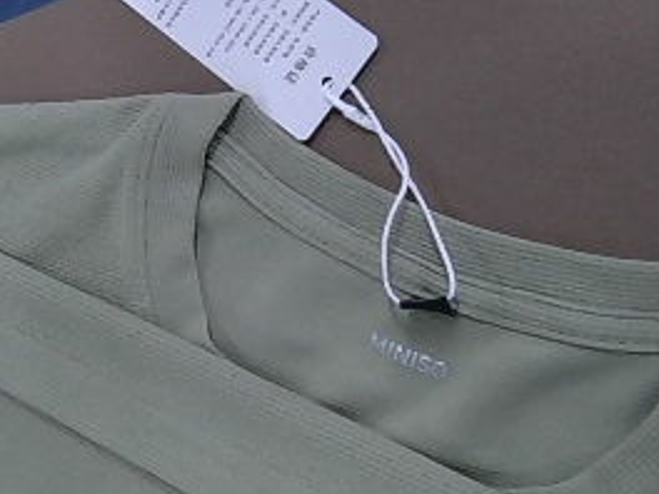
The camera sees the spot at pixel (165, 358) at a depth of 38 cm.
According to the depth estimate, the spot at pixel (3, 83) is 41 cm from the camera.
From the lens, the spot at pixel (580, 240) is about 34 cm away.
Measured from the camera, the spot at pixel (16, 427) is 39 cm away.
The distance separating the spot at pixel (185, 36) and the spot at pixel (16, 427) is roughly 15 cm.
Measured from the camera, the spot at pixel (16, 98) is 40 cm away.
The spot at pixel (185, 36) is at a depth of 39 cm.
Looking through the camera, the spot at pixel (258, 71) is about 38 cm away.
